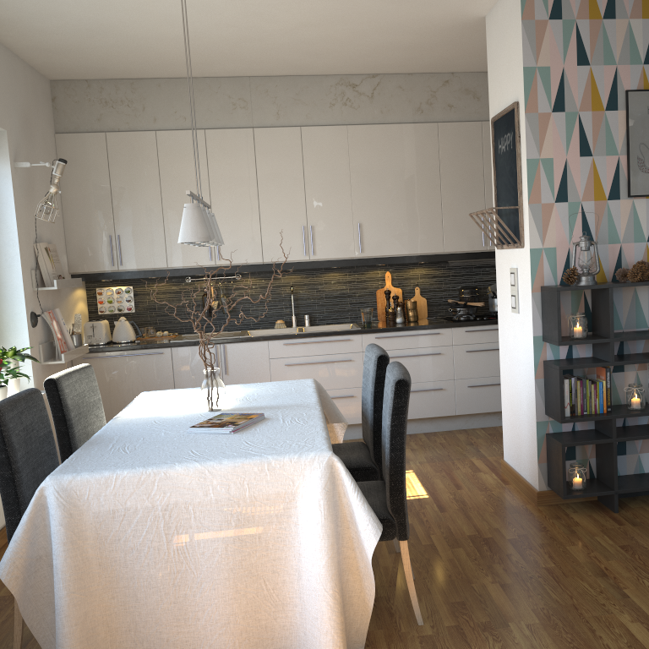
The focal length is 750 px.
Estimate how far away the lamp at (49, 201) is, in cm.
462.4
